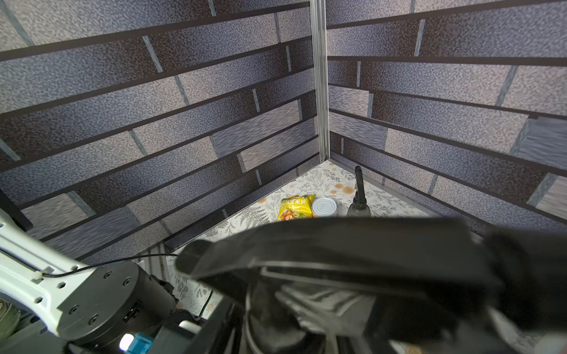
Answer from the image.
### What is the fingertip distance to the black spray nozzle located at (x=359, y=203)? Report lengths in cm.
Something like 40 centimeters.

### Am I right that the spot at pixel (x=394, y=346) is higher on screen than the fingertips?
No.

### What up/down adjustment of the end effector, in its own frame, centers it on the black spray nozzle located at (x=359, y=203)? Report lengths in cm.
You'd move 16 centimeters down.

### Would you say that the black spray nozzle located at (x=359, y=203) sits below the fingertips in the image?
No.

